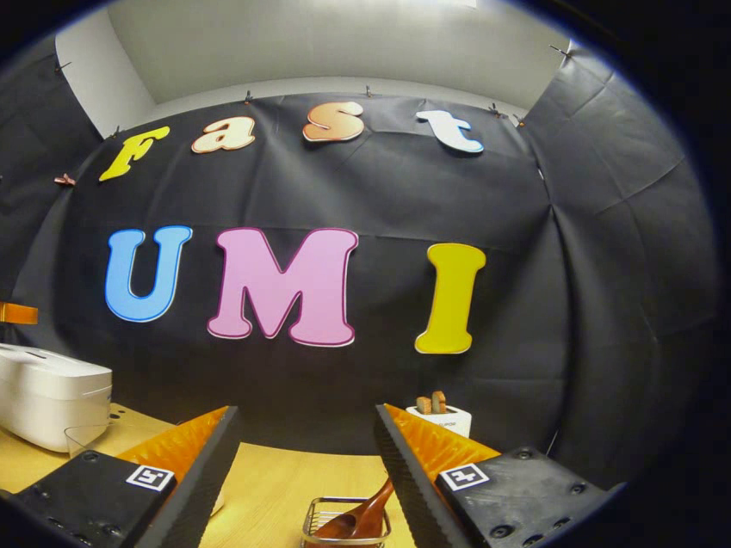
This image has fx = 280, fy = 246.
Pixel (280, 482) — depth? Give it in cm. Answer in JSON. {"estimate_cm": 37.7}
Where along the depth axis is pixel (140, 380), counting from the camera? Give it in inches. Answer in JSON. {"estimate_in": 21.4}
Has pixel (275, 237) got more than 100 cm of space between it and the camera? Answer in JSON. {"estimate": false}
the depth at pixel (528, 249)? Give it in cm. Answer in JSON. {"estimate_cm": 70.6}
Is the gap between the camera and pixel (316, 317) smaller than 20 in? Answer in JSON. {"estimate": false}
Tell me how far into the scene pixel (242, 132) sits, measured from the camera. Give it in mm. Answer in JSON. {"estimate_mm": 797}
